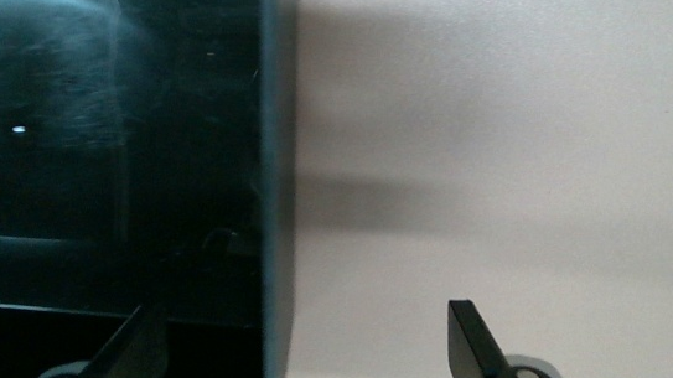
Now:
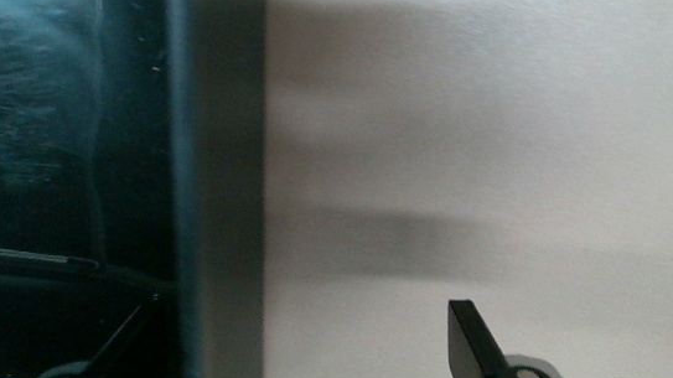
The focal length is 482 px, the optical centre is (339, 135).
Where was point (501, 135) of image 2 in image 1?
[481, 102]
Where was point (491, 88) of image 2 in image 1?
[472, 65]
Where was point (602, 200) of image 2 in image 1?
[561, 152]
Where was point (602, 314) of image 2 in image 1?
[564, 243]
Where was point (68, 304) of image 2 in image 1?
[136, 247]
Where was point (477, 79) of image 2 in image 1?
[462, 59]
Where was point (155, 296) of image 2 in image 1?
[207, 239]
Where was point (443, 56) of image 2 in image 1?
[434, 41]
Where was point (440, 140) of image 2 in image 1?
[434, 107]
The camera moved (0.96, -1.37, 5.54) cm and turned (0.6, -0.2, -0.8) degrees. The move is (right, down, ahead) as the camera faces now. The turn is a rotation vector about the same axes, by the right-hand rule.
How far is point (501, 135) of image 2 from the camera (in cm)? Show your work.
In image 1: (481, 102)
Lens distortion: small
With the camera's turn undone = (481, 102) rotated by (-0.6, 0.2, 0.8) degrees = (483, 109)
Parallax in y = 109 - 135 = -26 px
Pixels from centre = 109 - 135 = -26 px
Depth = (focal length * move down - pixels from centre * move ahead) / parallax = (482 * (-1.37) - (-26) * 5.54) / (-26) = (-660.34 - (-144.04)) / (-26) = -516.3 / (-26) = 19.9 cm
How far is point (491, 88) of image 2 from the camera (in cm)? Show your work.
In image 1: (472, 65)
Lens distortion: small
With the camera's turn undone = (472, 65) rotated by (-0.6, 0.2, 0.8) degrees = (475, 72)
Parallax in x = 475 - 491 = -16 px
Pixels from centre = 475 - 339 = 136 px
Depth = (focal length * move right - pixels from centre * move ahead) / parallax = (482 * 0.96 - 136 * 5.54) / (-16) = (462.72 - 753.44) / (-16) = -290.72 / (-16) = 18.2 cm
